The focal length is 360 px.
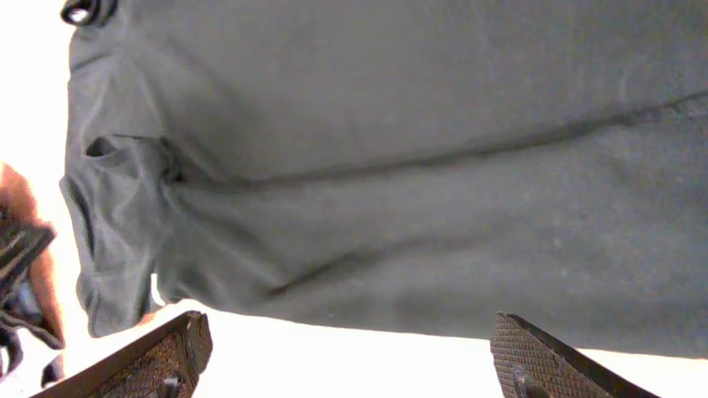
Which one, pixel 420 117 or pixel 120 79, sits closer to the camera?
pixel 420 117

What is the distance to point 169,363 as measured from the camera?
7.6cm

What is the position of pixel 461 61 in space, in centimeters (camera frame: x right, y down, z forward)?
(6.7, -8.3, 21.6)

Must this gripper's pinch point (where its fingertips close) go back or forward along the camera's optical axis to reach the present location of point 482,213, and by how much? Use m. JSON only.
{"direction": "forward", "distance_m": 0.124}

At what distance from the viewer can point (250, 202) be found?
0.311 meters

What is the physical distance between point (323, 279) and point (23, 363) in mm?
513

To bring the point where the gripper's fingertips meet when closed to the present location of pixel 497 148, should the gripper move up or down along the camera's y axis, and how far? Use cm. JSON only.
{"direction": "up", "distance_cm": 6.4}

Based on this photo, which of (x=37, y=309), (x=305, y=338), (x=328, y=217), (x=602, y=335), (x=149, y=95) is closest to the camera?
(x=602, y=335)

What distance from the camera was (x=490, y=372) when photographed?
0.225m

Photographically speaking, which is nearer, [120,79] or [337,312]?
[337,312]

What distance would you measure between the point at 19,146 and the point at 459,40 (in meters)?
0.641

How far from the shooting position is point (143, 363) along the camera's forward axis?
6.6 cm

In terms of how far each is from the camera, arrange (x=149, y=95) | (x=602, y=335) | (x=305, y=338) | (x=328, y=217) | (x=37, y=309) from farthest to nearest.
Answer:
1. (x=37, y=309)
2. (x=149, y=95)
3. (x=305, y=338)
4. (x=328, y=217)
5. (x=602, y=335)

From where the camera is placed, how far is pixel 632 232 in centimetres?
18.3

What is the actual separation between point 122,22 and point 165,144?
14.6 cm

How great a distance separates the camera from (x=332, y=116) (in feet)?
0.867

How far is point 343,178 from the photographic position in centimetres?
26.4

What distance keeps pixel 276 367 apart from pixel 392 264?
0.504ft

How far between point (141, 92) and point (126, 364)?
38.6 centimetres

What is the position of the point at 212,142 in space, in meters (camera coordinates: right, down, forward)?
(-0.126, -0.051, 0.327)

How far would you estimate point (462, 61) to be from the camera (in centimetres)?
21.6

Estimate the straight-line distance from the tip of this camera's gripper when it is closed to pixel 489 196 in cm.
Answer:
15.2

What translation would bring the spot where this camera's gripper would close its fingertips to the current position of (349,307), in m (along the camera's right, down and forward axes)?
(-0.001, 0.049, 0.177)

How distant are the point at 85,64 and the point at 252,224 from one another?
0.312m

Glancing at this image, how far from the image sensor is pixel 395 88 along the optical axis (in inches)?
9.38

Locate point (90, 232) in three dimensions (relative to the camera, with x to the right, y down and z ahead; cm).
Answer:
(-32.8, 4.4, 44.8)

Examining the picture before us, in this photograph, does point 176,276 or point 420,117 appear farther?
point 176,276
